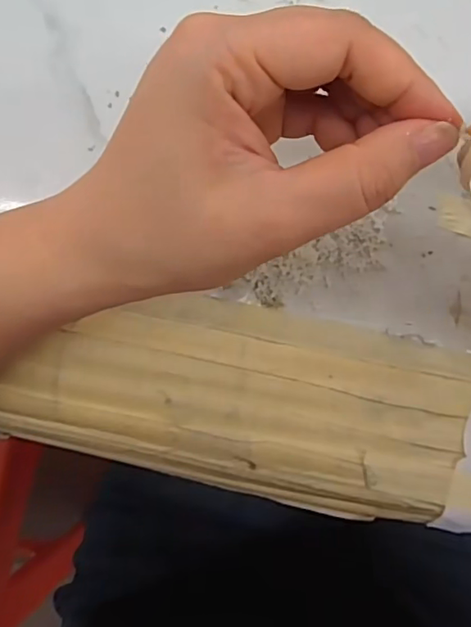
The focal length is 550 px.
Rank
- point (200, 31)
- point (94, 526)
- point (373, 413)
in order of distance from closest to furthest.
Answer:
point (200, 31), point (373, 413), point (94, 526)

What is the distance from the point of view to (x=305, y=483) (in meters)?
0.235

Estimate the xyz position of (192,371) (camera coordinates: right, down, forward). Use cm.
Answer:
(-1.7, 2.1, 23.1)

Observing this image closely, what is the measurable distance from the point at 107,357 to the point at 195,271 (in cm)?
9.6

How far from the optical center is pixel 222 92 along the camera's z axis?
0.443ft

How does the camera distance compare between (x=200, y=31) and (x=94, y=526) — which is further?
(x=94, y=526)

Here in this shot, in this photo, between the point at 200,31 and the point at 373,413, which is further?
the point at 373,413

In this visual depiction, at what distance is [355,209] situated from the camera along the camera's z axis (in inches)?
5.65

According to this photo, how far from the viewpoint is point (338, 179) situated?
140 millimetres

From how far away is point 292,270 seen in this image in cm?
22.8

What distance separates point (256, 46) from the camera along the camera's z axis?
5.14 inches

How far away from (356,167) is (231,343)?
0.109m

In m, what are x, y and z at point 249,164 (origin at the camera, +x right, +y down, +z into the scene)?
(0.004, -0.041, 0.146)

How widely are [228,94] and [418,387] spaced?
148 mm

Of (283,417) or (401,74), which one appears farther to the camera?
(283,417)

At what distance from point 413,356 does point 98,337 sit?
0.424 ft

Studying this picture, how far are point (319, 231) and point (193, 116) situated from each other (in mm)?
45

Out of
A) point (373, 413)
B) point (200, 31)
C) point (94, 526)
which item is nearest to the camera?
point (200, 31)

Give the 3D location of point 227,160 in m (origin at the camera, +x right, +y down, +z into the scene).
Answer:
(-0.002, -0.042, 0.144)

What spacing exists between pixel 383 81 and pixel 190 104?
0.053 m

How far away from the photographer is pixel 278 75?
0.444 feet

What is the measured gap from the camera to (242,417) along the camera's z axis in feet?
0.759

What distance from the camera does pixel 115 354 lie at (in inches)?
9.21
